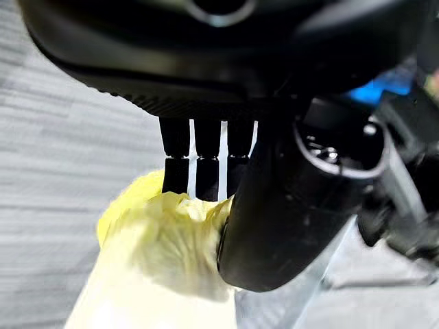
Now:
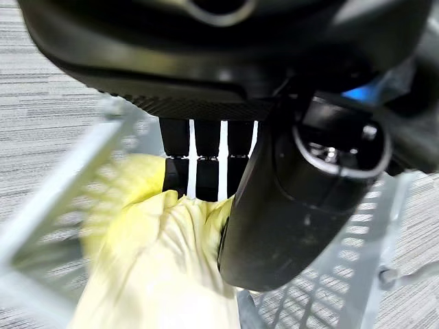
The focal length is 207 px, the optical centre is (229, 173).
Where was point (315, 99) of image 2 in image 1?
on the gripper
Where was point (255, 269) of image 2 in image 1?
on the gripper
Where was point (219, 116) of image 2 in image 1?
on the gripper
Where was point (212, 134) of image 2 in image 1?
on the gripper
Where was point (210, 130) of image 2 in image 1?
on the gripper
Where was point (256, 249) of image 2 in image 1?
on the gripper
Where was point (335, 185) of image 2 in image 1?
on the gripper
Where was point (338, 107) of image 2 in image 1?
on the gripper
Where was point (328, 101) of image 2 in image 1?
on the gripper
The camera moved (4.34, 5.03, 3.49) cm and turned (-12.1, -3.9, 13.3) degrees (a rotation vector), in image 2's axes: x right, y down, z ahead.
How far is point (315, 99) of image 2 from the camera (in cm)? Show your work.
Match in image 1: it moves with the camera, so can't triangulate
Depth by eye ≈ 4.8 cm
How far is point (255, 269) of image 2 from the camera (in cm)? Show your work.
Match in image 1: it moves with the camera, so can't triangulate
Depth by eye ≈ 7.3 cm
